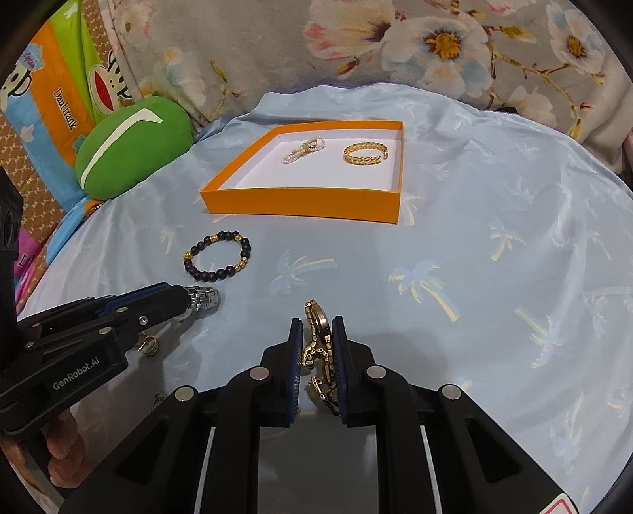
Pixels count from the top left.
1. Which one is deeper in the image, the surface at (366, 397) or the surface at (455, 344)?
surface at (455, 344)
2. What is the distance between the camera and the gold watch @ (318, 344) (cm)? Number only.
12.1
3. Check: the surface at (335, 195) nearer than 40 cm to camera?
yep
4. In this picture, how far from the camera is the surface at (502, 195) (cm)? Number only.
20.1
5. How far apart, point to point, are the gold watch @ (318, 344) and the surface at (366, 397) (cm)? Number only.
5.3
6. Which of the surface at (489, 117) and the surface at (456, 376) is at the front, depth-wise?
surface at (456, 376)
